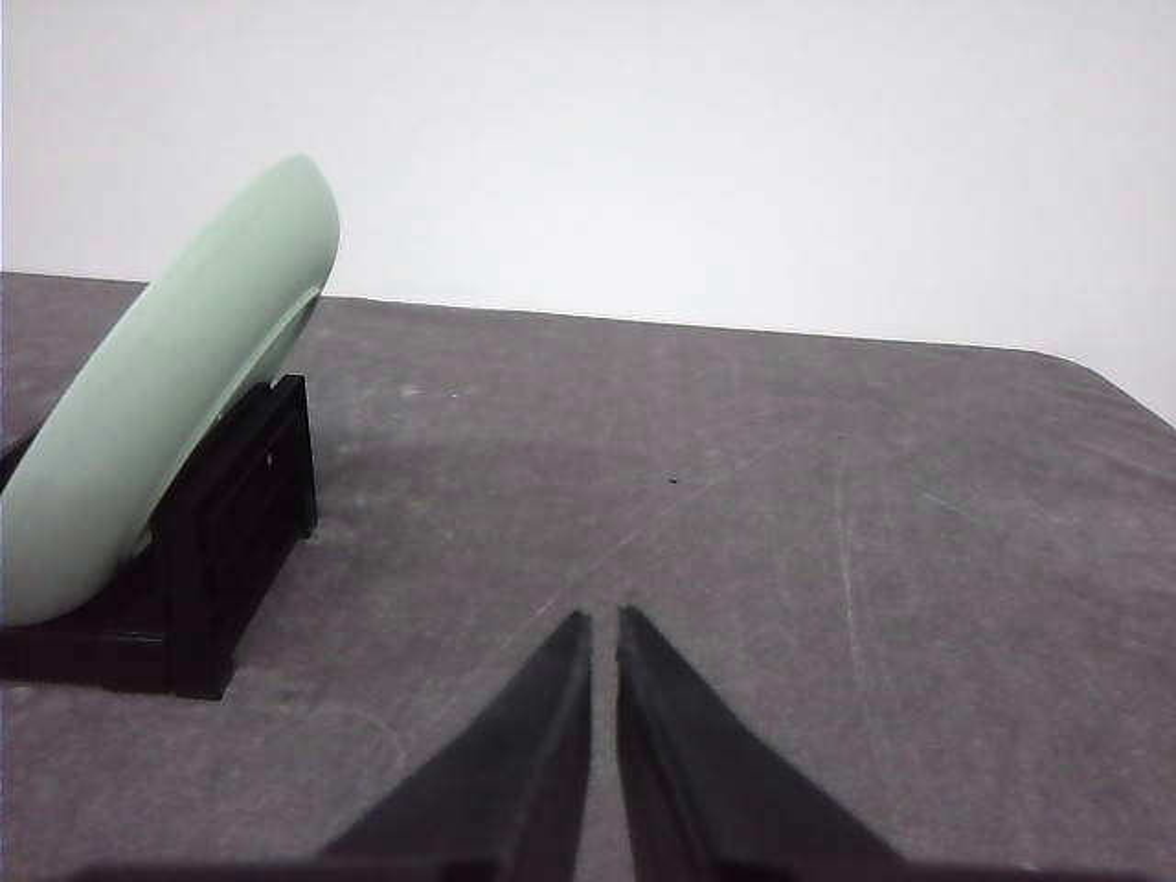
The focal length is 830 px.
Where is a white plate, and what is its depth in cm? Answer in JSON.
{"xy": [210, 329], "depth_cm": 23.8}
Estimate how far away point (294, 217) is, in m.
0.267
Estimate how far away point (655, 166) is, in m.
0.680
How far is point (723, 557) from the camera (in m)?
0.408
